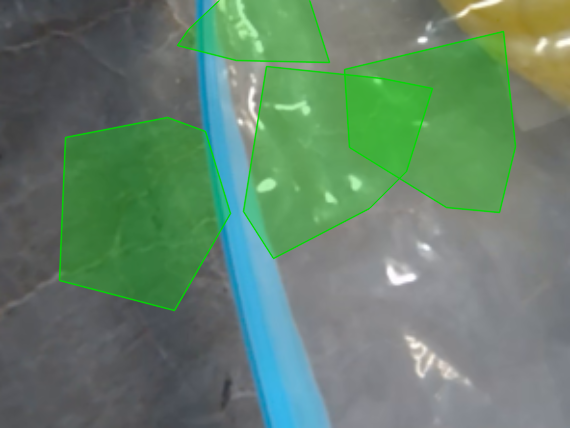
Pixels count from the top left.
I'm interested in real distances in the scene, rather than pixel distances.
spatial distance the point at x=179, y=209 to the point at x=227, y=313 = 0.023 m
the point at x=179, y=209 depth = 0.096 m
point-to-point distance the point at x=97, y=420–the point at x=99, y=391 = 0.005 m
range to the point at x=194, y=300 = 0.096 m
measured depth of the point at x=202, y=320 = 0.096 m
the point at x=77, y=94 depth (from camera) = 0.086 m
